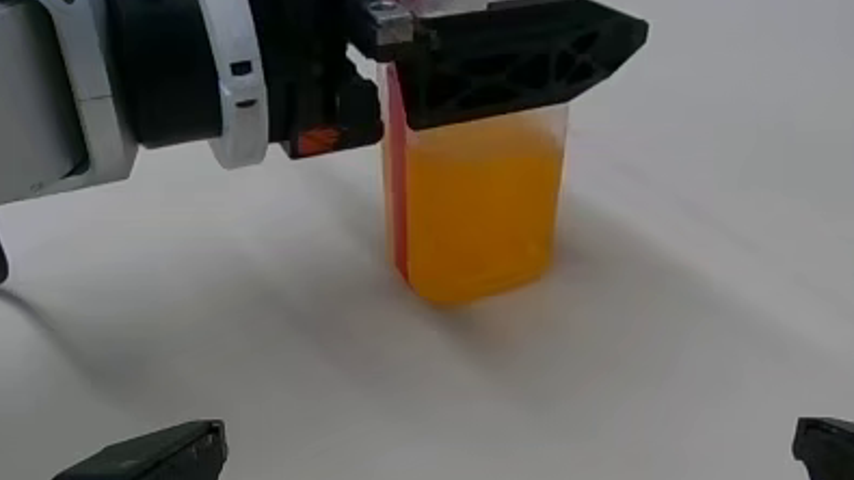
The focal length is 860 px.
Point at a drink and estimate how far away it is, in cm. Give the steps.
Location: (476, 215)
Endpoints: (385, 206), (556, 206)
Size in the image = 556 - 385 = 171 px
Physical size ≈ 5.9 cm
Distance from the camera = focal length × physical size / size in the image = 860 × 5.9 / 171 = 29.7 cm
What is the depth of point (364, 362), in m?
0.280
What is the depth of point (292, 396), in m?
0.268
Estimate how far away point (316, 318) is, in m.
0.296
